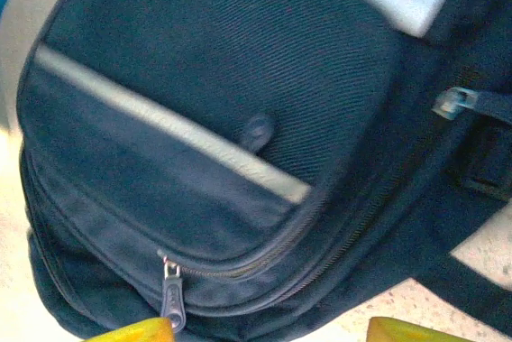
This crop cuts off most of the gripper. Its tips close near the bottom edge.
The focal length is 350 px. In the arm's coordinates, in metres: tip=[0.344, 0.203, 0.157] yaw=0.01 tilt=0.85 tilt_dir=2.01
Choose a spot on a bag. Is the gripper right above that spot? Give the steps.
Bag: at (250, 156)
Going straight down, the gripper lands at: (324, 327)
Offset right in the image ≈ -0.029 m
Offset up in the image ≈ 0.075 m
Image right, in the arm's axes = (cos(yaw), sin(yaw)) = (cos(0.01), sin(0.01)) = (1.000, 0.010)
Image up, in the arm's axes = (-sin(yaw), cos(yaw)) = (-0.010, 1.000)
Move = offset right × image right + offset up × image up = -0.029 × (1.000, 0.010) + 0.075 × (-0.010, 1.000) = (-0.030, 0.075) m
New position = tip + move = (0.344, 0.203) + (-0.030, 0.075) = (0.314, 0.278) m
Distance to move = √((-0.030)² + 0.075²) = 0.081 m
Lined up (within 0.02 m)? 0.081 ≥ 0.02, so no
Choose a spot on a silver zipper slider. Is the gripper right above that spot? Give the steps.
Silver zipper slider: at (456, 99)
Going straight down, the gripper lands at: (324, 327)
Offset right in the image ≈ 0.062 m
Offset up in the image ≈ 0.099 m
Image right, in the arm's axes = (cos(yaw), sin(yaw)) = (cos(0.01), sin(0.01)) = (1.000, 0.010)
Image up, in the arm's axes = (-sin(yaw), cos(yaw)) = (-0.010, 1.000)
Move = offset right × image right + offset up × image up = 0.062 × (1.000, 0.010) + 0.099 × (-0.010, 1.000) = (0.061, 0.100) m
New position = tip + move = (0.344, 0.203) + (0.061, 0.100) = (0.405, 0.303) m
Distance to move = √(0.061² + 0.100²) = 0.117 m
Lined up (within 0.02 m)? 0.117 ≥ 0.02, so no
